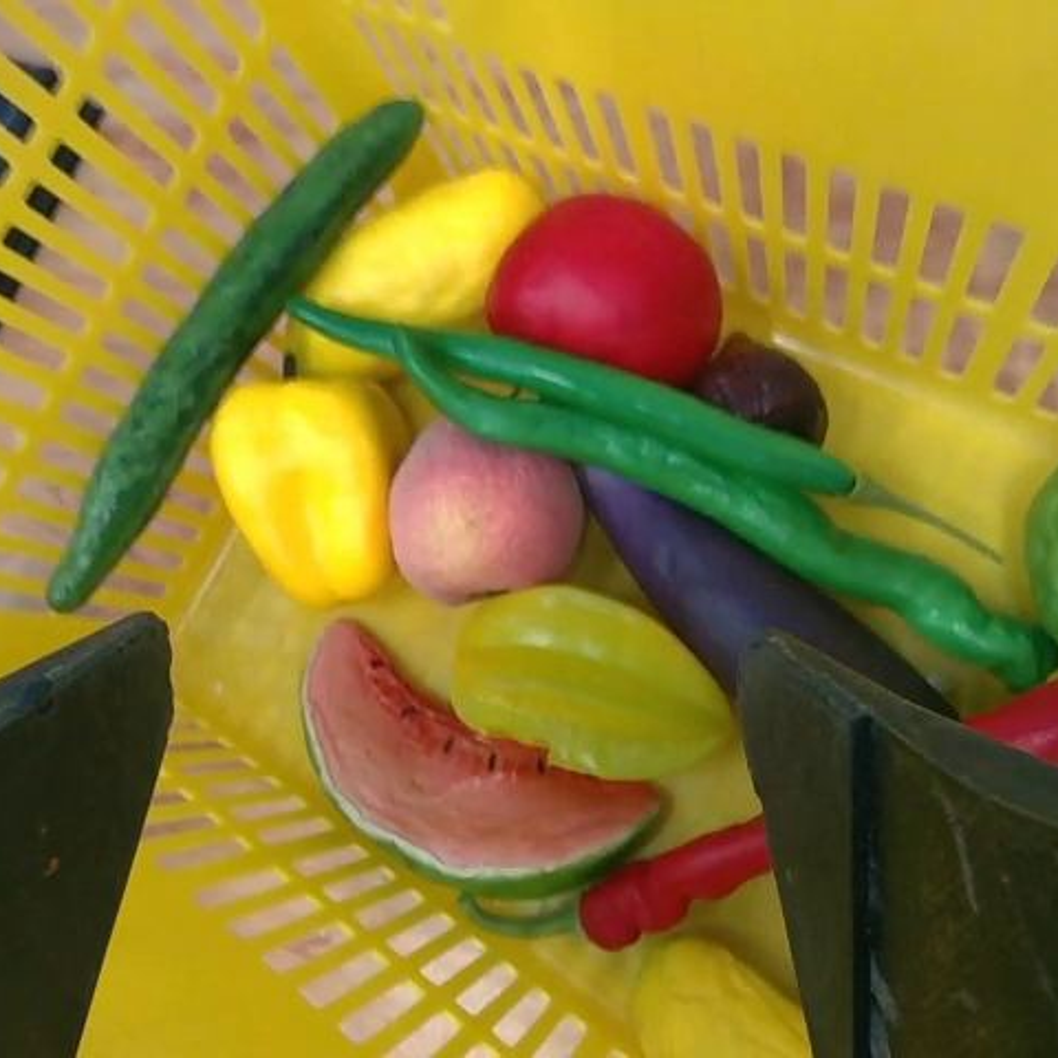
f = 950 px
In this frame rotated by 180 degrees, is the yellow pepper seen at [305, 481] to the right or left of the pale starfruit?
Right

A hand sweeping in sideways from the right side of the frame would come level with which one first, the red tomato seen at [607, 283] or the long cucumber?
The red tomato

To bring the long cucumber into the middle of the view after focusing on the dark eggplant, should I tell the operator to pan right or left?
Left

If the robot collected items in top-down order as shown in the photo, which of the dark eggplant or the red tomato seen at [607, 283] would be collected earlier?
The red tomato

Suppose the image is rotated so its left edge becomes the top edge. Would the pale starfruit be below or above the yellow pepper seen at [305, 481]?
Below

